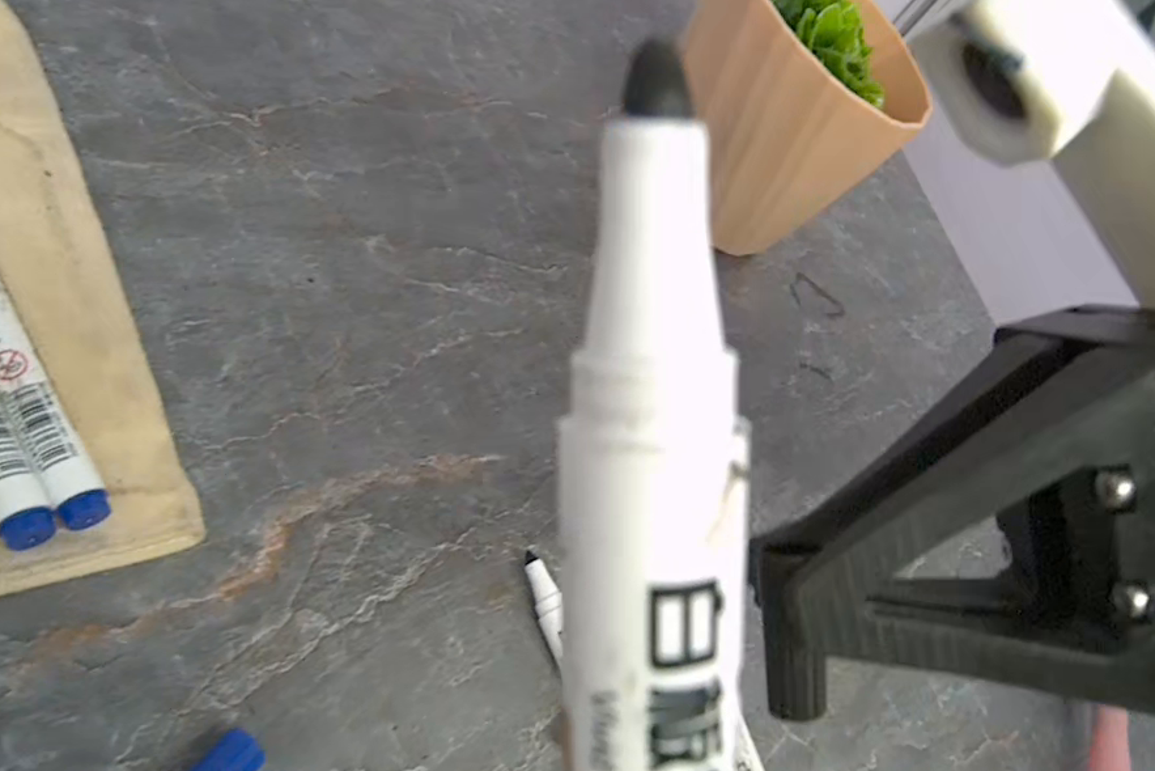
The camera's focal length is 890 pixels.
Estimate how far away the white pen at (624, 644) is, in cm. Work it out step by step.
Real size ≈ 1.2 cm
Edges: (561, 644), (741, 644)
Apparent size = 741 - 561 = 180 px
Distance = focal length × real size / apparent size = 890 × 1.2 / 180 = 5.9 cm
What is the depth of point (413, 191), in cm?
40.3
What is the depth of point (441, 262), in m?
0.391
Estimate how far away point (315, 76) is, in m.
0.400
